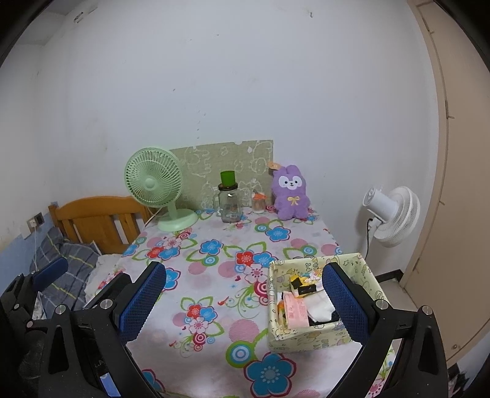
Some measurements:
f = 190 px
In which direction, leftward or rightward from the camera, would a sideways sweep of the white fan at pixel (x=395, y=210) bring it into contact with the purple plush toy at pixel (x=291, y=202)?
leftward
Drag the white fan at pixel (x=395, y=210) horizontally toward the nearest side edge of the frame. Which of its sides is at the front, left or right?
right
